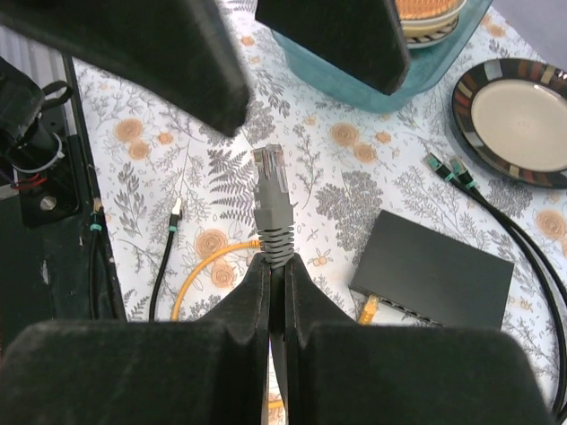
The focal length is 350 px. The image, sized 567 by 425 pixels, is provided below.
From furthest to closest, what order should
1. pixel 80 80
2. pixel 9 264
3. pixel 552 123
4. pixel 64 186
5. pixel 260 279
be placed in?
pixel 80 80 → pixel 552 123 → pixel 64 186 → pixel 9 264 → pixel 260 279

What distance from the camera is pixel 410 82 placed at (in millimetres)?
533

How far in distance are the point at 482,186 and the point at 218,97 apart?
479mm

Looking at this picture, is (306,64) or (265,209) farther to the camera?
(306,64)

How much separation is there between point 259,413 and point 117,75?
0.09 m

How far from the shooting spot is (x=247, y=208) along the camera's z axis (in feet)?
1.46

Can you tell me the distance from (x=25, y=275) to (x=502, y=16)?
84.1 centimetres

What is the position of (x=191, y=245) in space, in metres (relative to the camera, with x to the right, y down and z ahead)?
(-0.111, 0.040, 0.425)

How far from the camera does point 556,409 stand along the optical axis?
353mm

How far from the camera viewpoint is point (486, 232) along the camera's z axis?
0.43m

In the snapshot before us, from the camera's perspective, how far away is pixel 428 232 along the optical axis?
407 millimetres

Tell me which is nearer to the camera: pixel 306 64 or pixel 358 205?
pixel 358 205

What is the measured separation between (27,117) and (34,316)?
0.22 m

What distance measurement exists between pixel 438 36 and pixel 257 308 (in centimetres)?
57.3

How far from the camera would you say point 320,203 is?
45.0cm

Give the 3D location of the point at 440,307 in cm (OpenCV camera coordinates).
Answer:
(16.8, 10.1, 37.3)

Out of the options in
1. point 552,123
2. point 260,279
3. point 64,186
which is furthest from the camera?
point 552,123

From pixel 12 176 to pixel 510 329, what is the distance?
63.7cm

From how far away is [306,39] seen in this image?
14.0 centimetres

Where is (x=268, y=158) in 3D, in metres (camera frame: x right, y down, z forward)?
(-0.005, -0.018, 0.119)

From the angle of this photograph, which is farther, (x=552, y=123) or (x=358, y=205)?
(x=552, y=123)

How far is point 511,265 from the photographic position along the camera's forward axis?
39.1 cm

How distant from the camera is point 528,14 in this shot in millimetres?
585
